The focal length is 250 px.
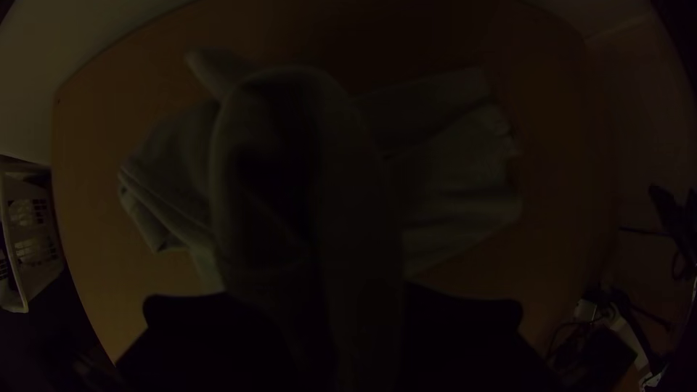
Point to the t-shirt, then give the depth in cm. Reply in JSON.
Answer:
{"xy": [457, 166], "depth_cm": 21.2}

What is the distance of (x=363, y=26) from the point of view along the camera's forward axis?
261 millimetres

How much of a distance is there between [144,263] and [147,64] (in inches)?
10.45

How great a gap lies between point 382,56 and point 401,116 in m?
0.084

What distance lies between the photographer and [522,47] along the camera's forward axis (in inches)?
11.56

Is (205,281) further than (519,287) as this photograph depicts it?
No

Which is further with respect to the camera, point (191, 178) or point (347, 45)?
point (347, 45)

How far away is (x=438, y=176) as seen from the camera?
0.210 meters

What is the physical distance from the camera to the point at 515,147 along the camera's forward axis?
0.916 feet

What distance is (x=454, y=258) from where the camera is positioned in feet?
0.878

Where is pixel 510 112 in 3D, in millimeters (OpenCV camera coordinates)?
(260, -126, 283)

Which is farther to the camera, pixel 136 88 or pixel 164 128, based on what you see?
pixel 136 88

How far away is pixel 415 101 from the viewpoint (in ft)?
0.848

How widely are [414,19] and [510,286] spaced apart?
408 mm

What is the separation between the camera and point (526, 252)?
28.9cm

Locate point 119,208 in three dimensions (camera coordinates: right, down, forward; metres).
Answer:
(-0.272, 0.012, 0.234)

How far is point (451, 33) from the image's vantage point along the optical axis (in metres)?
0.275

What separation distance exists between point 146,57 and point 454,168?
1.350ft
